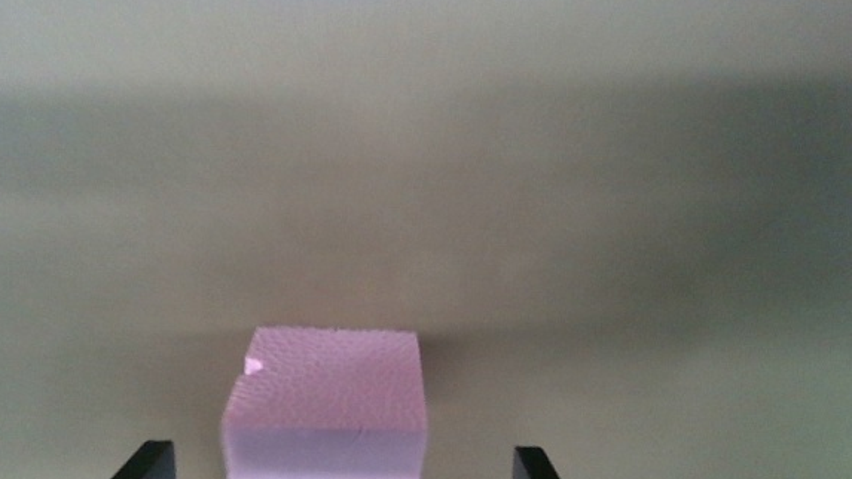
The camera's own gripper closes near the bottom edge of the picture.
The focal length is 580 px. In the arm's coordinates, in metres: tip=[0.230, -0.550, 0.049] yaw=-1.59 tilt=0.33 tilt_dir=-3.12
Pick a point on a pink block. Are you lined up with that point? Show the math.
Pink block: pixel (327, 467)
Where the gripper would land: (345, 465)
Offset right in the image ≈ -0.005 m
Offset up in the image ≈ 0.000 m
Image right, in the arm's axes = (cos(yaw), sin(yaw)) = (cos(-1.59), sin(-1.59)) = (-0.019, -1.000)
Image up, in the arm's axes = (-sin(yaw), cos(yaw)) = (1.000, -0.019)
Move = offset right × image right + offset up × image up = -0.005 × (-0.019, -1.000) + 0.000 × (1.000, -0.019) = (0.000, 0.005) m
Target = tip + move = (0.230, -0.550) + (0.000, 0.005) = (0.230, -0.545) m
Distance to move = √(0.000² + 0.005²) = 0.005 m
Lined up (within 0.02 m)? 0.005 < 0.02, so yes
